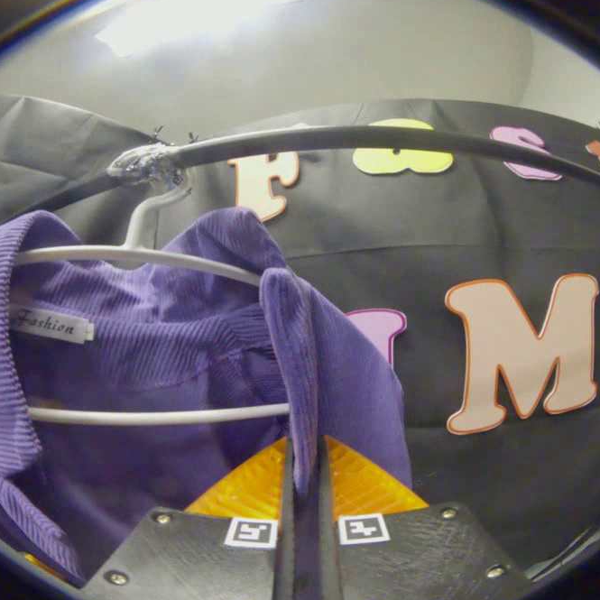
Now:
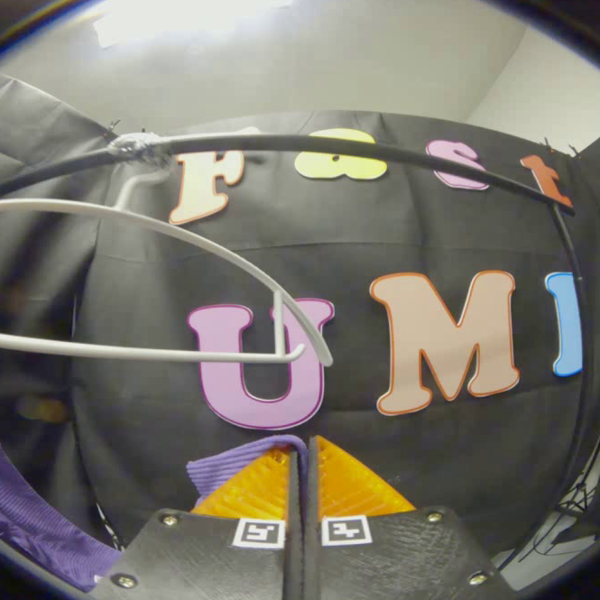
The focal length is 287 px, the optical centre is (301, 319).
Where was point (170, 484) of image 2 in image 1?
hidden
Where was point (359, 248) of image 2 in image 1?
[432, 251]
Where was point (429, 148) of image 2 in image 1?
[494, 135]
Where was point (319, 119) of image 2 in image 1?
[372, 110]
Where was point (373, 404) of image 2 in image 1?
[442, 423]
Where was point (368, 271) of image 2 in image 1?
[443, 277]
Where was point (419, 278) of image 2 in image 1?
[498, 284]
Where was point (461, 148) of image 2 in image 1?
[525, 134]
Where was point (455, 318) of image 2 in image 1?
[536, 328]
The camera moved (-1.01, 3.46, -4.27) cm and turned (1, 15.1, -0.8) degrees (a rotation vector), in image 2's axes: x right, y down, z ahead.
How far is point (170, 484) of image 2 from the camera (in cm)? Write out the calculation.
Match in image 1: hidden, so can't triangulate
Depth ≈ 50.3 cm
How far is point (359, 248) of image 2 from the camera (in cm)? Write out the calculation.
Match in image 1: (432, 251)
Lens distortion: too large to triangulate
Depth ≈ 57.0 cm
